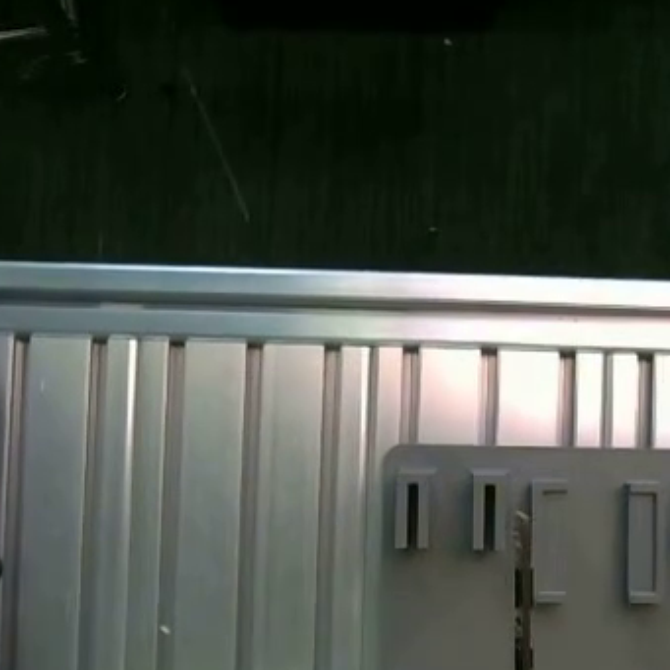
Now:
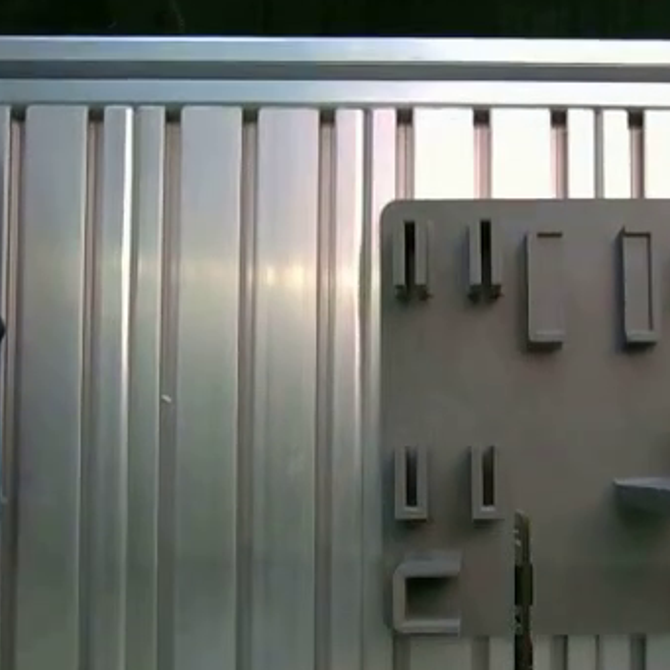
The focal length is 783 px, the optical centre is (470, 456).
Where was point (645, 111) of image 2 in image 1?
[655, 354]
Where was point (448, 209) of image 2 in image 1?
[452, 453]
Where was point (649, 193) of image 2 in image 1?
[657, 438]
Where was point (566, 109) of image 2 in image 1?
[575, 350]
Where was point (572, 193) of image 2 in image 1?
[579, 437]
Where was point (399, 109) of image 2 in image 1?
[406, 345]
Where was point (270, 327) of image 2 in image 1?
[270, 561]
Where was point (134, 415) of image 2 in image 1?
[131, 650]
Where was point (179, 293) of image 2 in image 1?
[179, 529]
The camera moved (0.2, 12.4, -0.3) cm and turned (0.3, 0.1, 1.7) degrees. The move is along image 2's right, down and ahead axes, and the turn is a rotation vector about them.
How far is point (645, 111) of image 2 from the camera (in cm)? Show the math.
Same point in image 1: (655, 354)
Lens distortion: small
Without the rotation = (655, 354) rotated by (-0.3, -0.1, -1.7) degrees = (650, 353)
Shift in y = 353 - 111 = 242 px
Pixels from centre = 353 - 456 = -103 px
Depth = (focal length * move down - pixels from centre * move ahead) / shift = (783 * 12.4 - (-103) * (-0.3)) / 242 = (9709.2 - 30.9) / 242 = 9678.3 / 242 = 40.0 cm
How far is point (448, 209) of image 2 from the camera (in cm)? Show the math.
Same point in image 1: (452, 453)
Lens distortion: small
Without the rotation = (452, 453) rotated by (-0.3, -0.1, -1.7) degrees = (451, 458)
Shift in y = 458 - 209 = 249 px
Pixels from centre = 458 - 456 = 2 px
Depth = (focal length * move down - pixels from centre * move ahead) / shift = (783 * 12.4 - 2 * (-0.3)) / 249 = (9709.2 - (-0.6)) / 249 = 9709.8 / 249 = 39.0 cm
